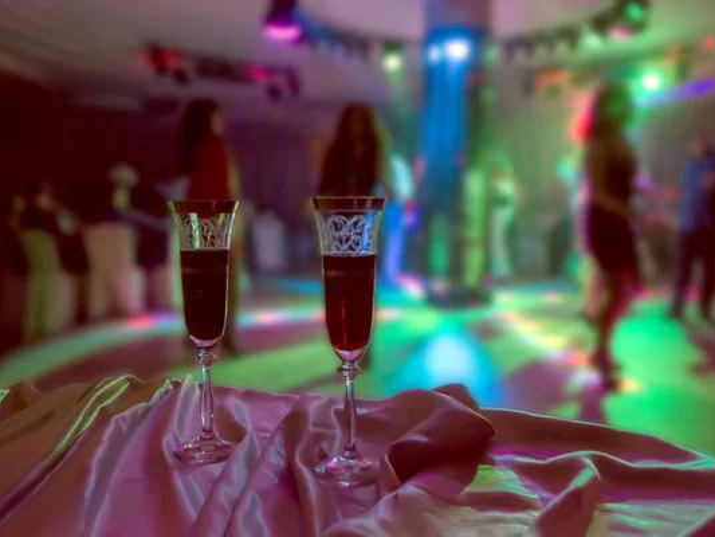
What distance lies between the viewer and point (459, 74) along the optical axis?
516 centimetres

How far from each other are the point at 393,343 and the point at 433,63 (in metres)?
2.51

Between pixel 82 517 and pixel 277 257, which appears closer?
pixel 82 517

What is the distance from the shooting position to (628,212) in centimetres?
273

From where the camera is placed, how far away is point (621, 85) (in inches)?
110

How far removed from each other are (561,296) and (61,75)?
22.4 ft

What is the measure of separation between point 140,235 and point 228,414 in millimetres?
4550

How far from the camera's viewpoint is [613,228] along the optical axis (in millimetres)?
2753

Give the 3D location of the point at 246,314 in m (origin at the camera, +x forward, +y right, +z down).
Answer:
(5.25, -0.96, 0.40)

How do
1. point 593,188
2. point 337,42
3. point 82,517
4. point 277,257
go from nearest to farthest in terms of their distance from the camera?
point 82,517, point 593,188, point 337,42, point 277,257

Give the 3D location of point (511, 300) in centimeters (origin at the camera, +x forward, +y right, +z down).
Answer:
(613, 155, 32)

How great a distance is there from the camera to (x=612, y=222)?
2.74m

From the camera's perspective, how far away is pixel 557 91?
27.8ft

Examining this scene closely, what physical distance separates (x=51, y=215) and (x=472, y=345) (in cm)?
316

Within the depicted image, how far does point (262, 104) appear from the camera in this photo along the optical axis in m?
10.2

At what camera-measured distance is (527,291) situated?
679cm

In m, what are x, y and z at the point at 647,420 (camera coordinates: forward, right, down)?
(2.64, 1.26, 0.66)

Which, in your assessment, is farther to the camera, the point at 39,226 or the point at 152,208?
the point at 152,208

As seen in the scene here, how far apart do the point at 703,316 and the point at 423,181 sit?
2.57 metres

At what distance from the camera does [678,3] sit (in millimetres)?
5571

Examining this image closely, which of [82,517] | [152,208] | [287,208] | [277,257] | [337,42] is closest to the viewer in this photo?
[82,517]

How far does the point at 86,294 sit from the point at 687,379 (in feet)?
13.8

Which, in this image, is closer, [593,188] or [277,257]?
[593,188]
